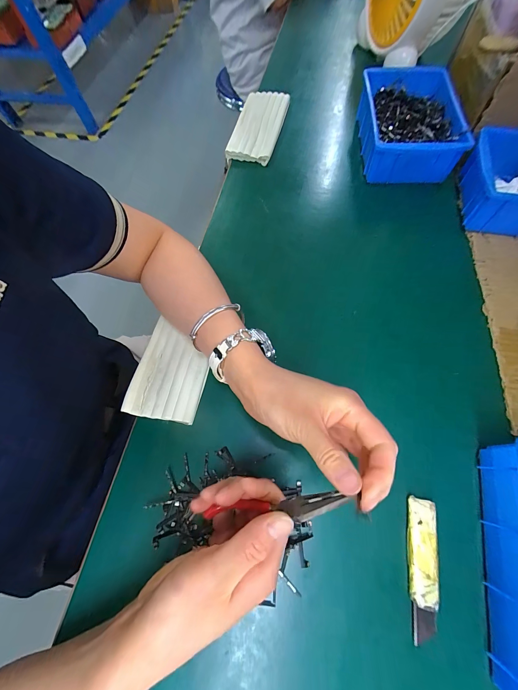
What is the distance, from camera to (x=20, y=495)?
0.21 metres

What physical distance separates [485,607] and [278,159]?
0.62 m

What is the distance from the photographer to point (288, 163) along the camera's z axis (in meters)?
0.47

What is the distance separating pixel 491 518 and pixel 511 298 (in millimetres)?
257

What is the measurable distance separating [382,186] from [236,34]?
1024 millimetres

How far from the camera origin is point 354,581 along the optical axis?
25.1cm

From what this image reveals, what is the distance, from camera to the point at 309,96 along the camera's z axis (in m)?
0.50

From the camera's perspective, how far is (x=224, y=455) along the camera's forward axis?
0.958ft

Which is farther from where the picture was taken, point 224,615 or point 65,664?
point 65,664

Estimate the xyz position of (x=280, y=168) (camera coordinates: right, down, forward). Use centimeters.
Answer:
(3.7, -29.8, 46.4)

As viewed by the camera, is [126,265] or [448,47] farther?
[448,47]

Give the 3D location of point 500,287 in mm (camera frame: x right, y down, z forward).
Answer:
(307, -73, 350)

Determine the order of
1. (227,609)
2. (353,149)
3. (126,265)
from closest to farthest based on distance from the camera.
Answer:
(227,609) < (126,265) < (353,149)

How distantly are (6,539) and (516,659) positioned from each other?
1.289 feet

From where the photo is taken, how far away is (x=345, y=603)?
0.24 meters

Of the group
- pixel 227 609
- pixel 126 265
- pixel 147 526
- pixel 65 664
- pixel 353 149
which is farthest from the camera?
pixel 353 149

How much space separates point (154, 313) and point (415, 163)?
20.00 inches

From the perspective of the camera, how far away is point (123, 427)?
1.210 feet

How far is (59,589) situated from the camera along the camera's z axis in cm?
41.8

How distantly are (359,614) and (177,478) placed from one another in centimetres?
20.2

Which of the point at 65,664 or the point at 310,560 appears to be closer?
the point at 65,664

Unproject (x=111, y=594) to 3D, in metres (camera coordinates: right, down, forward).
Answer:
(-0.131, 0.221, 0.243)

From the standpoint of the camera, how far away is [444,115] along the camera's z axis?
0.41 m
